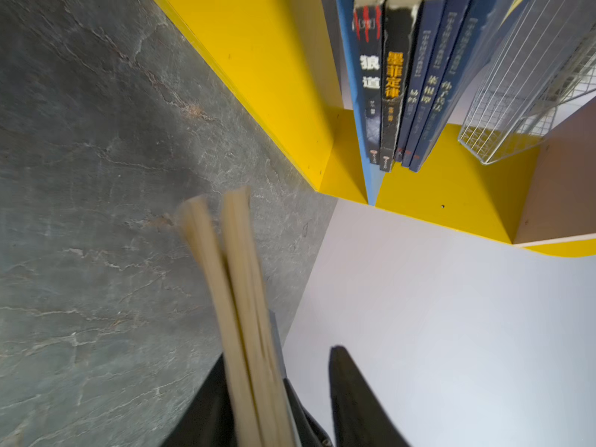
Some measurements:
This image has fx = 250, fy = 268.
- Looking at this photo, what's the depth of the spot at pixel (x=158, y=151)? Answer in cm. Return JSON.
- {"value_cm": 20.0}
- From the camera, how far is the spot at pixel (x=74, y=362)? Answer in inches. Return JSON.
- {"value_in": 7.2}
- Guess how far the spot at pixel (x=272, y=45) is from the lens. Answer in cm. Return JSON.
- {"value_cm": 28.7}
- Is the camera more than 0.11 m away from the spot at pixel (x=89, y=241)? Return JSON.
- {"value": true}
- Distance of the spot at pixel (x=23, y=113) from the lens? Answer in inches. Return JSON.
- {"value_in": 4.7}
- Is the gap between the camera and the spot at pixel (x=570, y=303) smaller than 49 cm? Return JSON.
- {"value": false}
